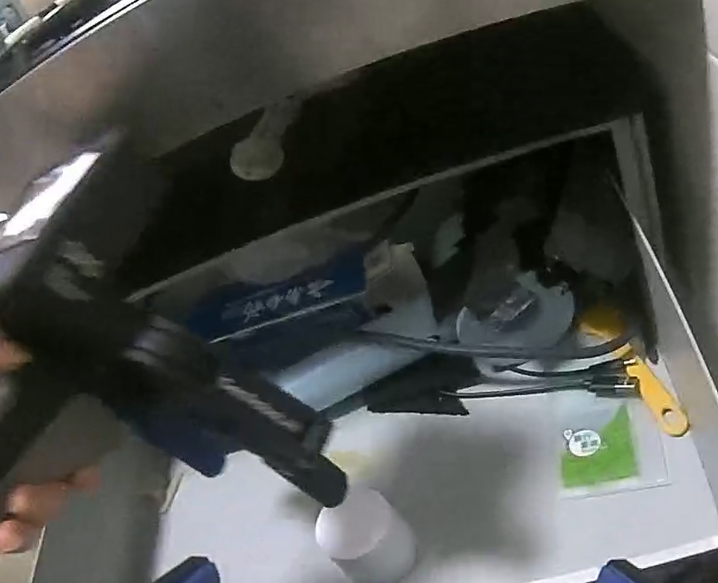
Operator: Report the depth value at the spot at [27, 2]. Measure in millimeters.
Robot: Looks like 433 mm.
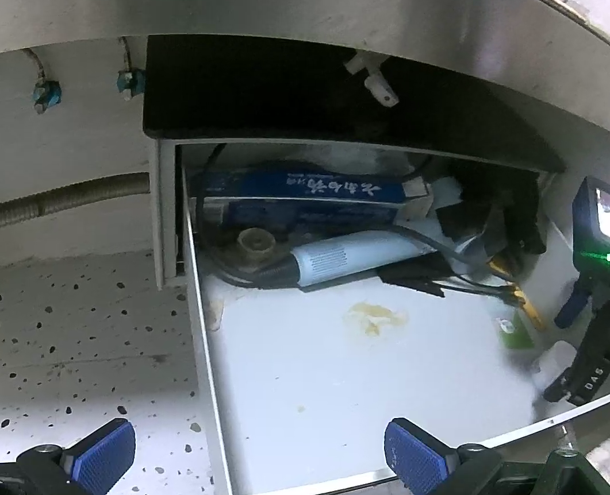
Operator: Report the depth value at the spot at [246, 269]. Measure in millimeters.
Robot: Looks like 387 mm.
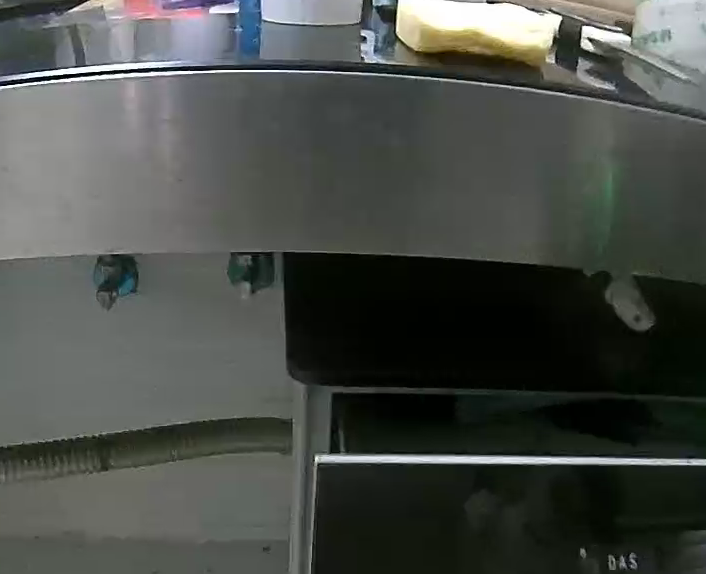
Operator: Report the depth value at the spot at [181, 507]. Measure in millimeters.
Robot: Looks like 972 mm.
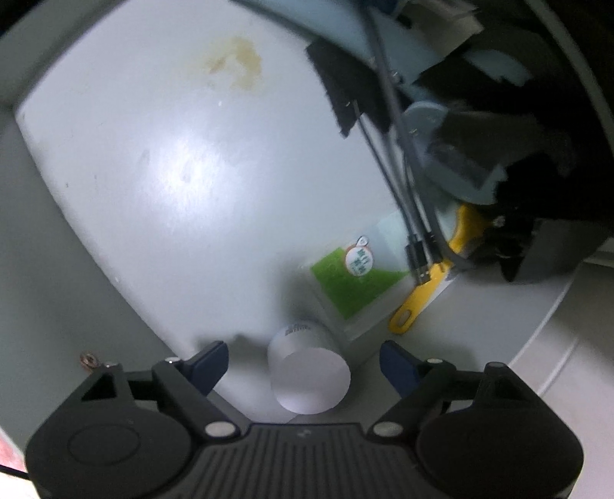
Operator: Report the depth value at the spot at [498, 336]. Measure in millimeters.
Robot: Looks like 124 mm.
